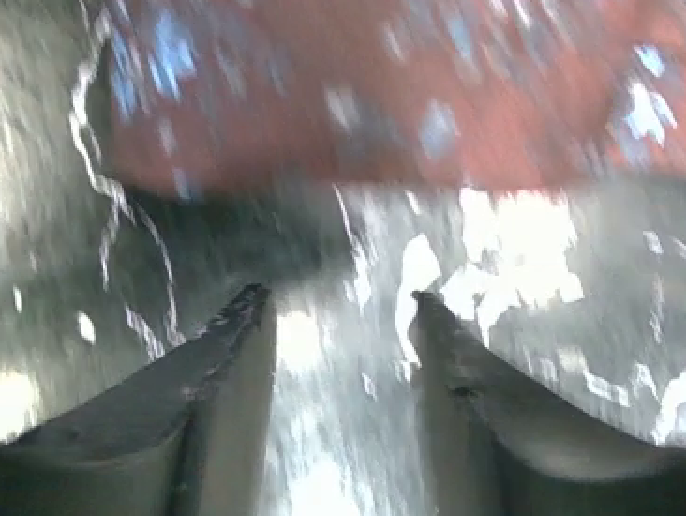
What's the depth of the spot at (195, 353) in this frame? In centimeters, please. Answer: 10.7 centimeters.
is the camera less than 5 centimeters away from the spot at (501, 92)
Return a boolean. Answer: False
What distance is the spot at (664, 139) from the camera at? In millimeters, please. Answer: 183 millimeters.
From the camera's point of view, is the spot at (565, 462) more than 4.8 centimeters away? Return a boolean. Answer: True
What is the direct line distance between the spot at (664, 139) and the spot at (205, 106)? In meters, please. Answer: 0.130 meters.
